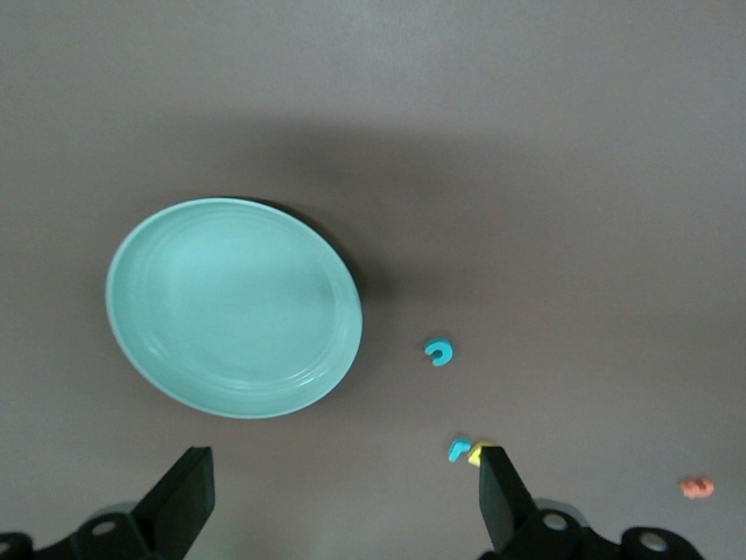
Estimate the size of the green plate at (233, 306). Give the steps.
True size ≈ 19.8 cm
Edges: (106, 308), (360, 308)
Size in pixels = 360 - 106 = 254 px
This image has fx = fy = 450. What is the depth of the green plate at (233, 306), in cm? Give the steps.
Depth = focal length * true size / size in pixels = 450 * 19.8 / 254 = 35.1 cm
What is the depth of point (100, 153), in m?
0.33
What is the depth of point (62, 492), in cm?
47.1
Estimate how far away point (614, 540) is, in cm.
49.2
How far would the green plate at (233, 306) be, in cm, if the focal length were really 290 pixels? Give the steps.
Depth = focal length * true size / size in pixels = 290 * 19.8 / 254 = 22.6 cm
